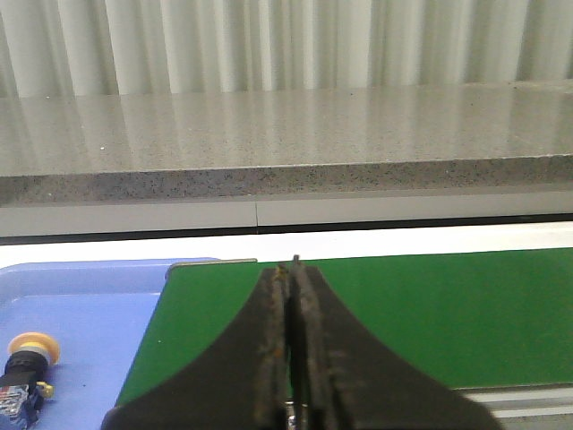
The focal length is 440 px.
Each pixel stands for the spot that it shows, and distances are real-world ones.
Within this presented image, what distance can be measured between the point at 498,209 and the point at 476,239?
6.0 centimetres

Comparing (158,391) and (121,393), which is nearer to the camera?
(158,391)

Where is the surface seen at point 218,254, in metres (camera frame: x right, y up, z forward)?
(-0.081, -0.068, 0.518)

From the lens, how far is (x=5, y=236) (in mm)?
554

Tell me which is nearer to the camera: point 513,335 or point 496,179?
point 513,335

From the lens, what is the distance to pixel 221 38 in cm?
97.8

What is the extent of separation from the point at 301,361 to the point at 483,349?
232mm

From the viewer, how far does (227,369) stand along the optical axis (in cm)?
6.6

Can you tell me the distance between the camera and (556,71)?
1072mm

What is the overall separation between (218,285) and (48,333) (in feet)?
0.576

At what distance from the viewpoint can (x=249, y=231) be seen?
1.881ft

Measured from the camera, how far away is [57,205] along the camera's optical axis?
541 millimetres

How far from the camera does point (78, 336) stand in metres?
0.396

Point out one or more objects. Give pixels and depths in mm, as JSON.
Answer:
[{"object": "green belt", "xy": [430, 314], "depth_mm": 308}, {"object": "button", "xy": [36, 344], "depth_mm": 350}, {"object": "blue tray", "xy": [89, 304], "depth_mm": 436}]

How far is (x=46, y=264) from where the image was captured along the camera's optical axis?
453mm

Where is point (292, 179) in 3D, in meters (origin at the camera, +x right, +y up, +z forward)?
(0.006, 0.022, 0.538)

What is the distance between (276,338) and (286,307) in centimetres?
1.5
